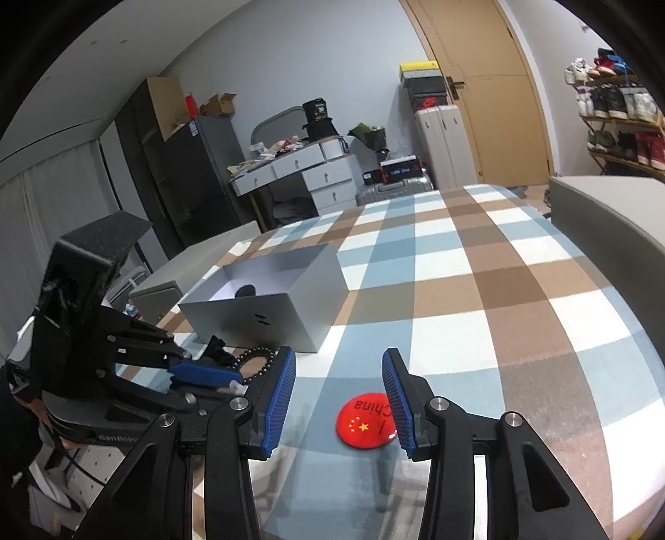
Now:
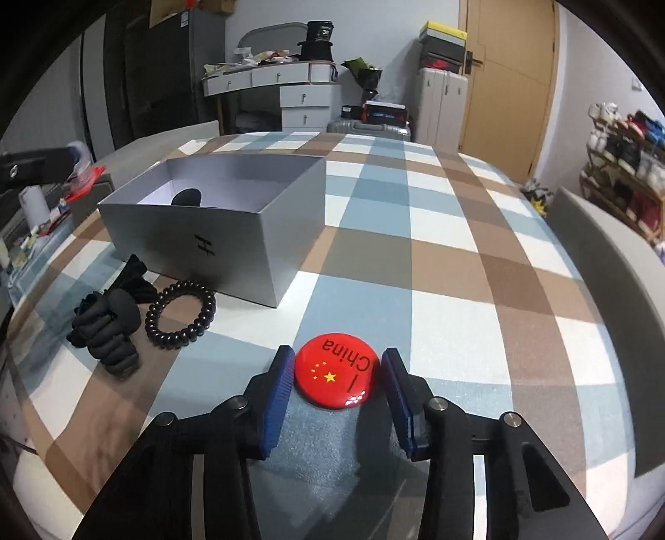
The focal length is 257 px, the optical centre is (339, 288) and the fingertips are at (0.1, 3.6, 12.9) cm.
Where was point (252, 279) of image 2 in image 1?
[296, 336]
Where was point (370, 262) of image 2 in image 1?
[382, 308]
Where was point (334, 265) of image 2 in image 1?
[356, 317]
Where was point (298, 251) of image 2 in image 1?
[329, 313]
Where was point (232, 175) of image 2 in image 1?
[275, 269]
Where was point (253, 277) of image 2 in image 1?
[297, 335]
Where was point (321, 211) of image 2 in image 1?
[342, 281]
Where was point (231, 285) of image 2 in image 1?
[285, 344]
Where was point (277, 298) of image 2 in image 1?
[316, 345]
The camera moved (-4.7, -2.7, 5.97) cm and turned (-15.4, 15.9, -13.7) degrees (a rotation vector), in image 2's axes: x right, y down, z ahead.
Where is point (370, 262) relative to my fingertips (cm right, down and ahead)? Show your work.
Match in image 1: (382, 308)
Lens distortion: small
Without the rotation = (382, 308) rotated by (15.4, -15.9, 13.7) degrees = (313, 240)
Parallax in x = 313 - 370 = -57 px
Pixels from centre = 313 - 339 = -26 px
Depth = (focal length * move right - pixels from centre * move ahead) / parallax = (257 * (-4.7) - (-26) * 5.97) / (-57) = (-1207.9 - (-155.22)) / (-57) = -1052.68 / (-57) = 18.5 cm
Right of the camera = (x - centre x) * depth / focal length = (370 - 339) * 18.5 / 257 = 2.2 cm
Down from the camera = (y - centre y) * depth / focal length = (262 - 288) * 18.5 / 257 = -1.9 cm
From the fingertips = (right, down, depth) - fingertips = (2.2, -1.9, 18.5) - (0.1, 3.6, 12.9) = (2.1, -5.5, 5.6) cm
Between the fingers? no
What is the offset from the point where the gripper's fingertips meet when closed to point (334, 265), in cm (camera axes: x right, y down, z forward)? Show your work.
Match in image 1: (356, 317)
Lens distortion: small
Without the rotation = (356, 317) rotated by (15.4, -15.9, 13.7) degrees = (285, 242)
Parallax in x = 285 - 334 = -49 px
Pixels from centre = 285 - 339 = -54 px
Depth = (focal length * move right - pixels from centre * move ahead) / parallax = (257 * (-4.7) - (-54) * 5.97) / (-49) = (-1207.9 - (-322.38)) / (-49) = -885.52 / (-49) = 18.1 cm
Right of the camera = (x - centre x) * depth / focal length = (334 - 339) * 18.1 / 257 = -0.4 cm
Down from the camera = (y - centre y) * depth / focal length = (265 - 288) * 18.1 / 257 = -1.6 cm
From the fingertips = (right, down, depth) - fingertips = (-0.4, -1.6, 18.1) - (0.1, 3.6, 12.9) = (-0.5, -5.2, 5.2) cm
Between the fingers? no
